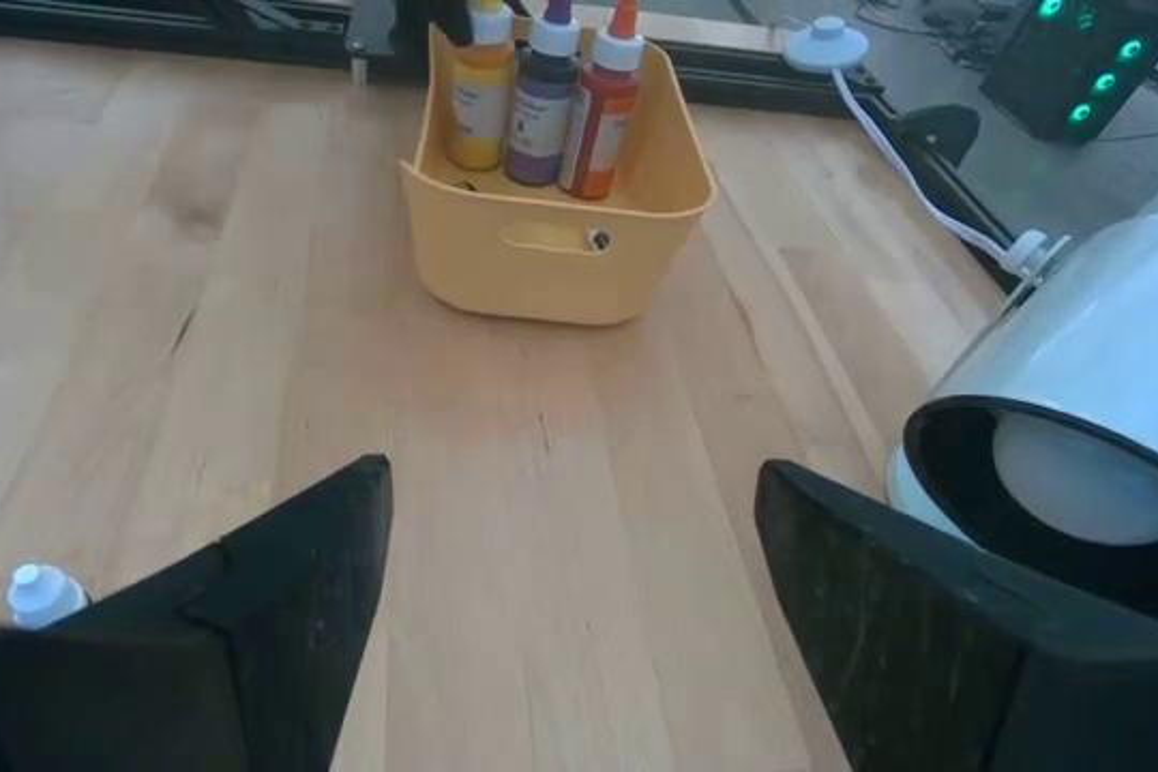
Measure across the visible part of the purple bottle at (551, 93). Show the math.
True span ≈ 3.2 cm
Edges: (515, 88), (572, 96)
Apparent span = √((572 − 515)² + (96 − 88)²) = 58 px
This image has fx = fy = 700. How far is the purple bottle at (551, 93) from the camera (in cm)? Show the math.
Depth = focal length × true span / apparent span = 700 × 3.2 / 58 = 38.6 cm
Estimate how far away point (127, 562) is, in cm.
23.7
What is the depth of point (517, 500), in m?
0.277
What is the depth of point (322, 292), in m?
0.344
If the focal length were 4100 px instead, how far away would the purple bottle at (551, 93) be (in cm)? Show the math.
Depth = focal length × true span / apparent span = 4100 × 3.2 / 58 = 226.2 cm
